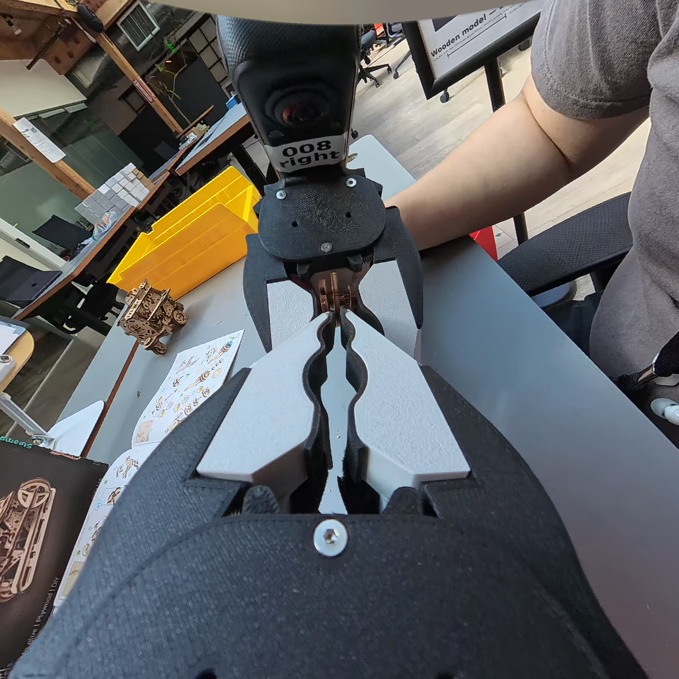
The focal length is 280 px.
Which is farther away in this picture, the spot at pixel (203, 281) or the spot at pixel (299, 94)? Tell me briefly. The spot at pixel (203, 281), I'd say.
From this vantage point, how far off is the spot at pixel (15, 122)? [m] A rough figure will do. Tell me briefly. Somewhere near 3.13m.
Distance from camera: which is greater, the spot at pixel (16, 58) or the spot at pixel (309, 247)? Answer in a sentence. The spot at pixel (16, 58) is further away.
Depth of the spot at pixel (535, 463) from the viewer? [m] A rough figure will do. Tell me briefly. Roughly 0.16m from the viewpoint.
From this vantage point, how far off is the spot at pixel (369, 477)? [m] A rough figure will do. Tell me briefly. Roughly 0.07m.
